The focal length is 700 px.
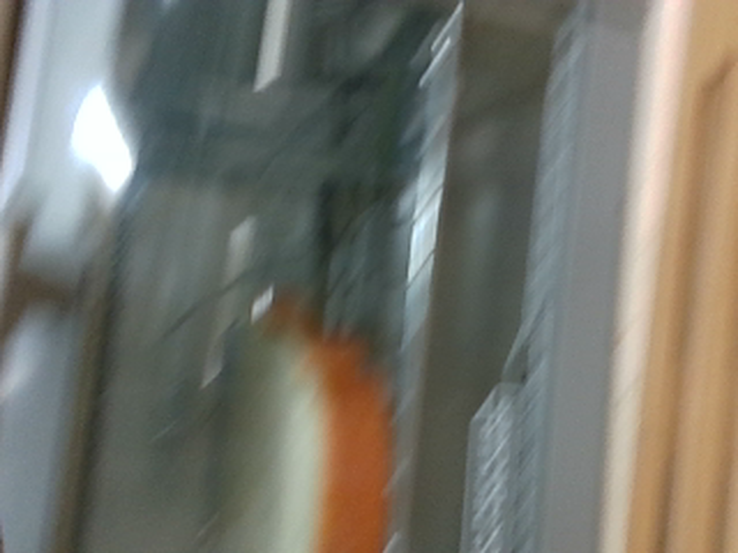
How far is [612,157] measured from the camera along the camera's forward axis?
8.75 inches

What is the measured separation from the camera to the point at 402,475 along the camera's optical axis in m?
0.203

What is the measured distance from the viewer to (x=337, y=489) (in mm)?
196

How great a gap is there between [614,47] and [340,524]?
0.550 ft

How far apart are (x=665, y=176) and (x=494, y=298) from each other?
65 mm

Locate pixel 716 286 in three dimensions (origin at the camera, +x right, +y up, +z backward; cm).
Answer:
(10.9, -0.4, -23.1)

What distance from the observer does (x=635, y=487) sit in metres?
0.219

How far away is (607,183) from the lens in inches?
8.73

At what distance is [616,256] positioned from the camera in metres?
0.218

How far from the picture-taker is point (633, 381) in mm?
217

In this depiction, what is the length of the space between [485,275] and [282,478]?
9.0 centimetres

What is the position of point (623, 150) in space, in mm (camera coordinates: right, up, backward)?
(76, 39, -222)

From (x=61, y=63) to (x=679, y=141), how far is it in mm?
184

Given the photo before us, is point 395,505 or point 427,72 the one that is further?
point 427,72

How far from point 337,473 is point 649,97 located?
0.148 m

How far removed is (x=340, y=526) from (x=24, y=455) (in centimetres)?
8.3

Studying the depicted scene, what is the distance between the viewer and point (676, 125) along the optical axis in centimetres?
22.3

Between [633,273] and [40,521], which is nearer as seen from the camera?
[40,521]

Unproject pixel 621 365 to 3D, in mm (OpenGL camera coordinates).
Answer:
(73, -27, -216)

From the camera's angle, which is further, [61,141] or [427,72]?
[427,72]

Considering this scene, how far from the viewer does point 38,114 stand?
19.2 centimetres
